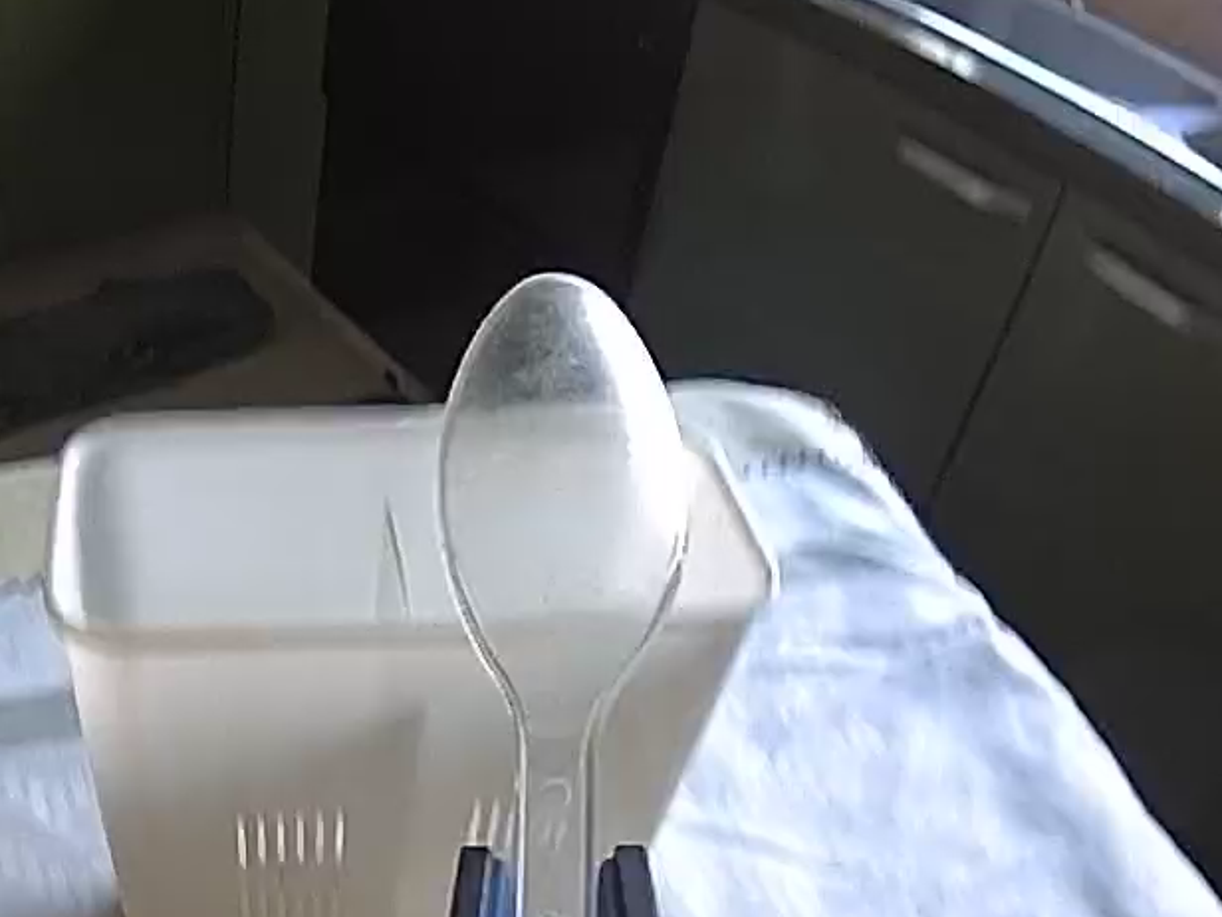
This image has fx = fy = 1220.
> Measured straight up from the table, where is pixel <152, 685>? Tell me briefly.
It's 0.144 metres up.
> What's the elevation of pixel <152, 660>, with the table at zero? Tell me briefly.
It's 0.151 metres up.
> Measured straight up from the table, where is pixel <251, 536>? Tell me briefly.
Its height is 0.132 metres.
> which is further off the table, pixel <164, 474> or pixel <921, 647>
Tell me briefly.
Pixel <164, 474> is higher.
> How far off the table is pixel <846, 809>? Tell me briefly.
Its height is 0.000 metres.
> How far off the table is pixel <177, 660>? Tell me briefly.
It's 0.151 metres up.
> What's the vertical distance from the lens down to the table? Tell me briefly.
The camera is at 0.316 metres.
